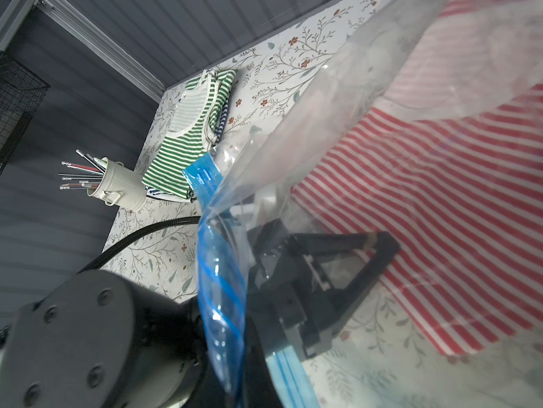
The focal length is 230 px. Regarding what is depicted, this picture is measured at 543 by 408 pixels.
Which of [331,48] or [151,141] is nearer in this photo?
[331,48]

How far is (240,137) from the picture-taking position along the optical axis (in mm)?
424

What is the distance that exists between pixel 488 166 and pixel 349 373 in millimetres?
201

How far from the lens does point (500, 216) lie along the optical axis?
0.19m

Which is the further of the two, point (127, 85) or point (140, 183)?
point (127, 85)

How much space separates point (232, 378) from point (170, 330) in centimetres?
5.2

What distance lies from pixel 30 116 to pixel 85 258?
379 mm

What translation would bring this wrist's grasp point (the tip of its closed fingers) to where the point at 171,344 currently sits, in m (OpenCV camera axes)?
(-0.033, 0.011, 0.004)

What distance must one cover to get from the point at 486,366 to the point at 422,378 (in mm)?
43

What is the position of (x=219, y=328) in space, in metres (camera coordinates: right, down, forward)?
(-0.018, 0.038, 0.074)

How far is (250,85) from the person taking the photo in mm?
461

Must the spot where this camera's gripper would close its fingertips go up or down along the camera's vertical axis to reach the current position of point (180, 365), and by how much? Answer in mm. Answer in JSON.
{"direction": "down", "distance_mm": 23}

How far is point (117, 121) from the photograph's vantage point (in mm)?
656

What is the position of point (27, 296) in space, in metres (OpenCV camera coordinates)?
(-0.629, 0.225, 0.513)

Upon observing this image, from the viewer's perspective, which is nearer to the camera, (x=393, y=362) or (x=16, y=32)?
(x=393, y=362)

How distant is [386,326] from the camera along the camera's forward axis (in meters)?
0.23

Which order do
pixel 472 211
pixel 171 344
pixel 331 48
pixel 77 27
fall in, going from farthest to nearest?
1. pixel 77 27
2. pixel 331 48
3. pixel 472 211
4. pixel 171 344

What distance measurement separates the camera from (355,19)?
0.37 metres

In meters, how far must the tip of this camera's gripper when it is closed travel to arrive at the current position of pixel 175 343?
0.04

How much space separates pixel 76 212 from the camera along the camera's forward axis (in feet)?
1.92

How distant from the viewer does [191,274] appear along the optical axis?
1.241ft

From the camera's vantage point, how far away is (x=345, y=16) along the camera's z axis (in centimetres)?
38.7

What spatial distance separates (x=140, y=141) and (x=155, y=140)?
0.13m

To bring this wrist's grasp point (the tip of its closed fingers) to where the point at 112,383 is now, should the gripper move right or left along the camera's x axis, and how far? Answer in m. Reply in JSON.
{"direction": "left", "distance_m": 0.039}

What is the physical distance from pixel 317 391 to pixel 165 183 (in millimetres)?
409

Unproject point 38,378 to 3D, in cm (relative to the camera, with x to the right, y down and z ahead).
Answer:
(-8.4, 5.8, 7.2)

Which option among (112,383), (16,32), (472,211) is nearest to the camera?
(112,383)
